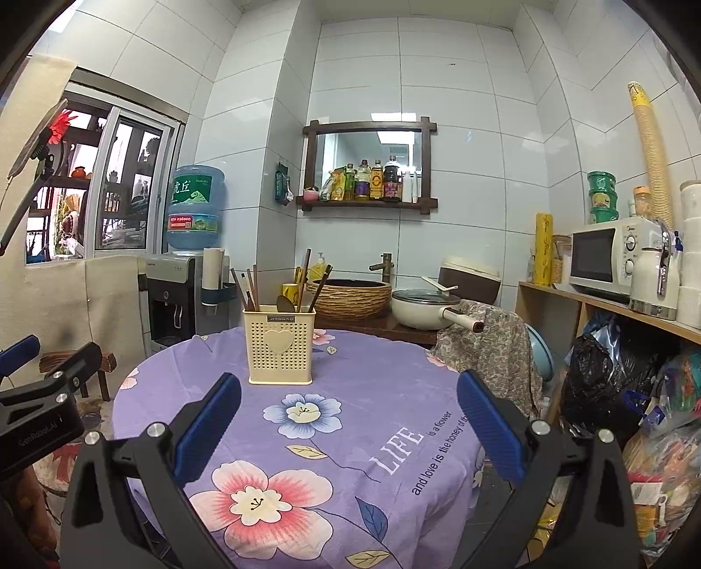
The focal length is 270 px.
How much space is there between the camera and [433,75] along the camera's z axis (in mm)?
1176

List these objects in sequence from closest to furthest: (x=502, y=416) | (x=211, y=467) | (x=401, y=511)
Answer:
(x=502, y=416) < (x=401, y=511) < (x=211, y=467)

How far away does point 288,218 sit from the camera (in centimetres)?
139.9

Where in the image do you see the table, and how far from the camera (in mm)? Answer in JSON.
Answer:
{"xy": [373, 394], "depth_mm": 492}

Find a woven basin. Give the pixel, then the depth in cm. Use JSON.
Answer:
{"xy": [351, 297], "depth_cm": 104.7}

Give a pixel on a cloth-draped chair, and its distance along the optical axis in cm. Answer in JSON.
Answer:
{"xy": [491, 345], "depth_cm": 89.8}

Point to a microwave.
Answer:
(609, 259)

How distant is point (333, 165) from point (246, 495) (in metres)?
1.545

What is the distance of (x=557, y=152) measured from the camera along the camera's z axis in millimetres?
944

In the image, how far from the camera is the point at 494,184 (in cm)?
121.8

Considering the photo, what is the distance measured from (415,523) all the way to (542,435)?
0.818ft

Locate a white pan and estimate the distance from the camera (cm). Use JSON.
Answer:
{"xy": [426, 308], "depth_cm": 93.2}

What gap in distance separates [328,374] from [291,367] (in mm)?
98

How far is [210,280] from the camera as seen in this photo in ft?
3.190

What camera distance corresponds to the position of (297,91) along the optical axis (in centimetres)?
121.9

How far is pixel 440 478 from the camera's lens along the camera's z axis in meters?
0.266

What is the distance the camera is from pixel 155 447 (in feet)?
0.179

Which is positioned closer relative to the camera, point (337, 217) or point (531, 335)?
point (531, 335)

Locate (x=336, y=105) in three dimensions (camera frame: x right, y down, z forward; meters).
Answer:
(-0.083, -1.171, 1.348)

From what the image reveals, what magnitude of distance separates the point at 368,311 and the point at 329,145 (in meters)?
1.015

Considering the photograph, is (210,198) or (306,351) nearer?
(306,351)

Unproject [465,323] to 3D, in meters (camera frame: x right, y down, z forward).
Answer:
(0.361, 0.085, 0.791)

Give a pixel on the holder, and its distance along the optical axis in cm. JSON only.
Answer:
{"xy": [280, 345], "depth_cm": 50.3}
